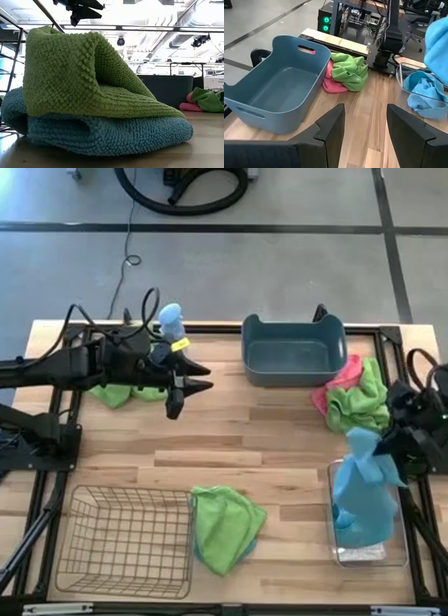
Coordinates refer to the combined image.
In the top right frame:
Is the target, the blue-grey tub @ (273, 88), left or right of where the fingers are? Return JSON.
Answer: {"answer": "left"}
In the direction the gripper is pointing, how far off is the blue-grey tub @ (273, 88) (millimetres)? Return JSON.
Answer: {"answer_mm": 333}
